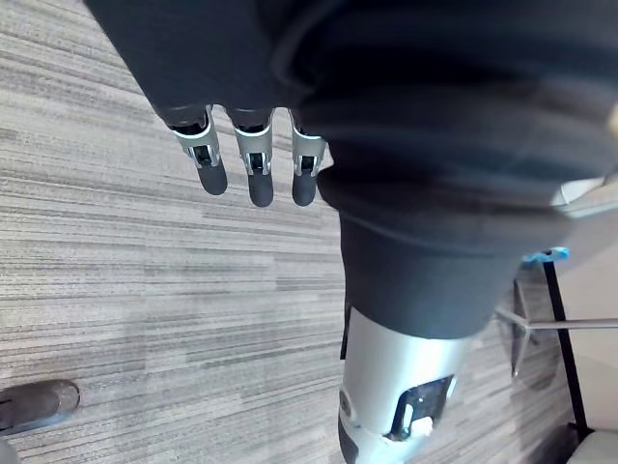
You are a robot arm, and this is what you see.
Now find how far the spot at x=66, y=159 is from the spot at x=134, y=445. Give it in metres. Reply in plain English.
The straight-line distance between the spot at x=134, y=445 and the spot at x=66, y=159 is 0.489 m.
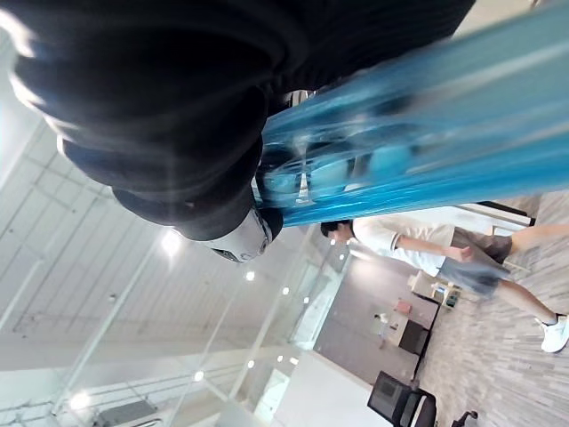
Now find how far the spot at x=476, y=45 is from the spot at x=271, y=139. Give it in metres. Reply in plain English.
The straight-line distance between the spot at x=271, y=139 and the spot at x=476, y=45 is 0.110 m.
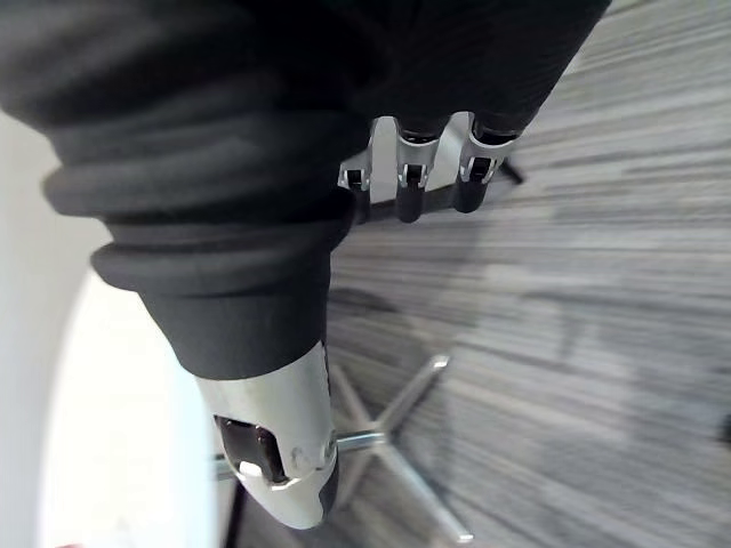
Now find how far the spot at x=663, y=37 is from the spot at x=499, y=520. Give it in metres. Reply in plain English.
The straight-line distance between the spot at x=499, y=520 and the spot at x=663, y=37 is 0.831 m.
